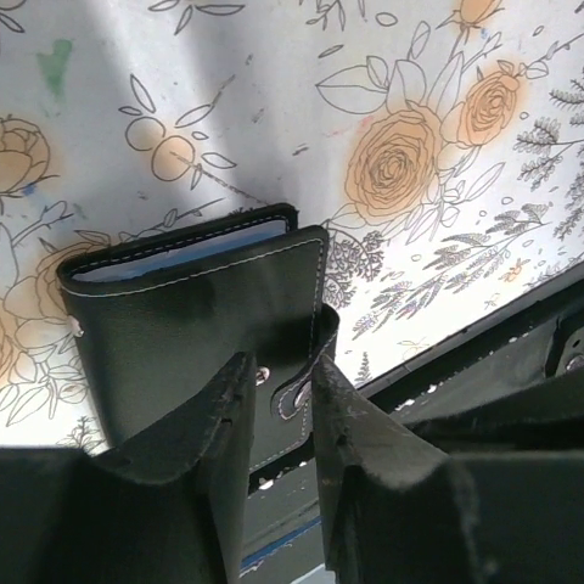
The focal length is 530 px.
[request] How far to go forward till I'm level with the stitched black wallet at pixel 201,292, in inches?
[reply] Something like 0.5 in.
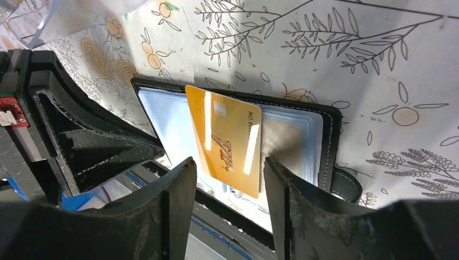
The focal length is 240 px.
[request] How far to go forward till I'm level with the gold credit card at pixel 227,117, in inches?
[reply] Something like 0.8 in.
